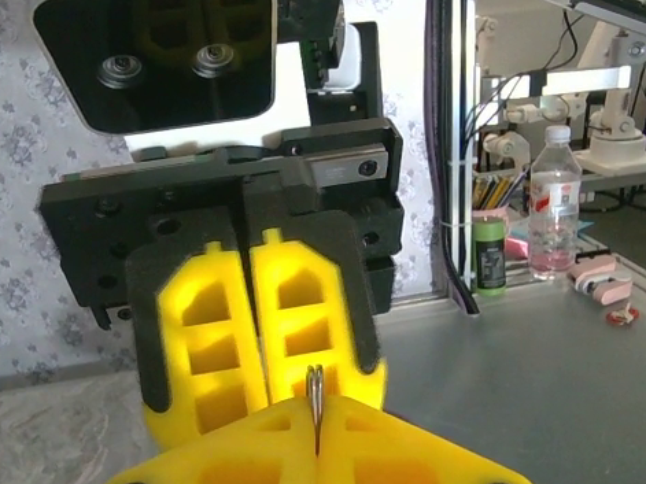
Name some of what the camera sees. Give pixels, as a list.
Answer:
- keyring (314, 402)

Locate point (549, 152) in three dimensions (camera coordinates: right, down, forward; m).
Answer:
(0.329, -0.130, 0.789)

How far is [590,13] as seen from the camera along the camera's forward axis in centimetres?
55.5

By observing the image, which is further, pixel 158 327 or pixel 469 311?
pixel 469 311

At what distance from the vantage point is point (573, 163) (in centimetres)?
78.2

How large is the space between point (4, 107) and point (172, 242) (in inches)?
24.47

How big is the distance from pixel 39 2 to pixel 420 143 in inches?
26.61

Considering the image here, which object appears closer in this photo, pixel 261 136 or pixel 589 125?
pixel 261 136

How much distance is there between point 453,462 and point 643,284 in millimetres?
835

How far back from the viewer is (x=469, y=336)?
0.705m

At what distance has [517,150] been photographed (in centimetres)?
115.9

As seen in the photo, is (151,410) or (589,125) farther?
(589,125)

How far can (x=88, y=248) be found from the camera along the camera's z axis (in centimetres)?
14.1

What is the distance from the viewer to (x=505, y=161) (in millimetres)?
1180

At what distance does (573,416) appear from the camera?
561mm

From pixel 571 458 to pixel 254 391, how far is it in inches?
19.57

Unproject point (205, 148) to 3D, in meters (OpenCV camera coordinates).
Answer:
(-0.036, -0.029, 0.164)

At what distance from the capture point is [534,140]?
116.2 cm
